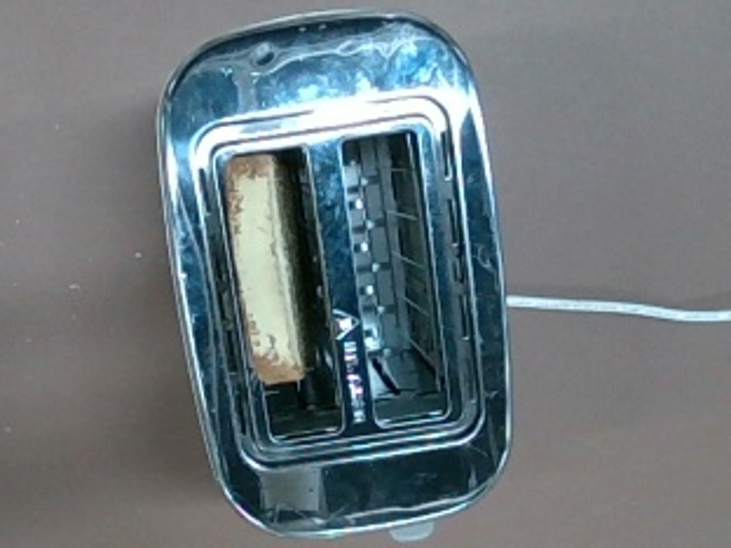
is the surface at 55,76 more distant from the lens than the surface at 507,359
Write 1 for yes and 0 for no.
1
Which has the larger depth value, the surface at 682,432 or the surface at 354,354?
The surface at 682,432.
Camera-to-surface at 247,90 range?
Around 41.0 cm.
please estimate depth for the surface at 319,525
Around 44.1 cm.
